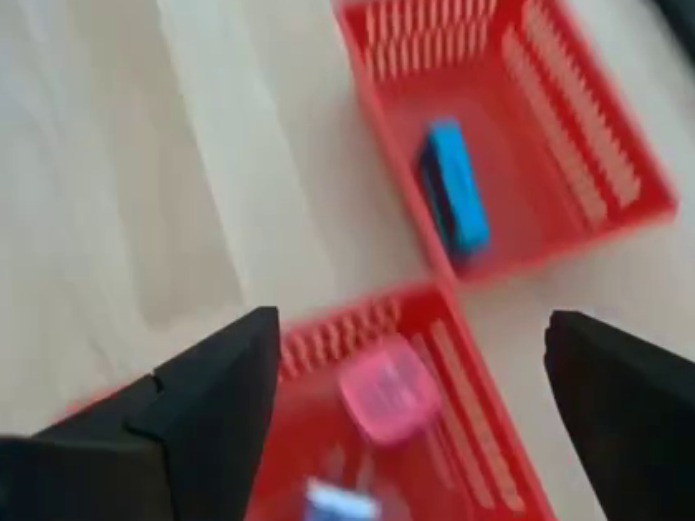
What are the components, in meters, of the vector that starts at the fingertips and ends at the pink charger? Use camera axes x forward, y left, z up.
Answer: (0.096, -0.002, -0.042)
